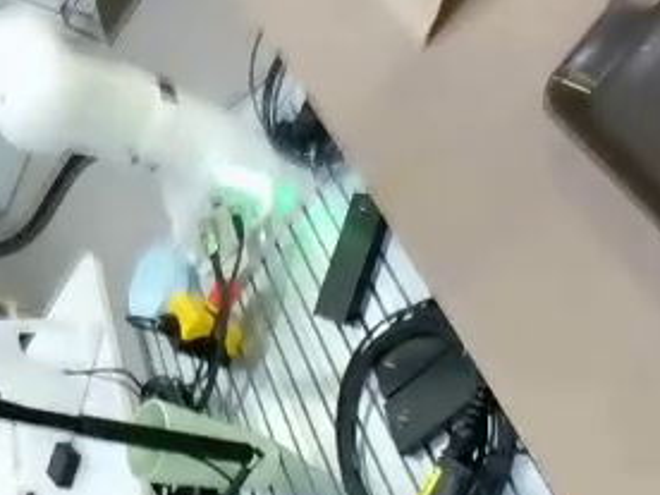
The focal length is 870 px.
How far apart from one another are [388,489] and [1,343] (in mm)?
685

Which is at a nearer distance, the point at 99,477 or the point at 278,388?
the point at 278,388

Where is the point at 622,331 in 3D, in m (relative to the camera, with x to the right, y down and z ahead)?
(0.180, 0.048, 0.510)

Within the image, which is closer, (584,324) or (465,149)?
(584,324)

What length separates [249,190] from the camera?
1.085 meters

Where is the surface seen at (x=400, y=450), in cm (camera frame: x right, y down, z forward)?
(6.7, 19.0, 79.8)

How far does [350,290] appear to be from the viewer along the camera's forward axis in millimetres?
934

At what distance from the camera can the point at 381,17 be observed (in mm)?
822

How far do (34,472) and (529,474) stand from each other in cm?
88.9

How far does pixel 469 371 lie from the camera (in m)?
0.756

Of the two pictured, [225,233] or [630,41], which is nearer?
[630,41]

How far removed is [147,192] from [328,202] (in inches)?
87.41

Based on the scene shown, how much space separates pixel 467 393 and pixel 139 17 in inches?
133.79

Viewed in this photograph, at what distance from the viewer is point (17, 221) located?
13.832ft

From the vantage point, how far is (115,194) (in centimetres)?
335.4

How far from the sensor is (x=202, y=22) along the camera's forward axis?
326.7cm

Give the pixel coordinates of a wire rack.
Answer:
(374, 407)

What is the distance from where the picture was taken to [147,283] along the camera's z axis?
120.8 cm
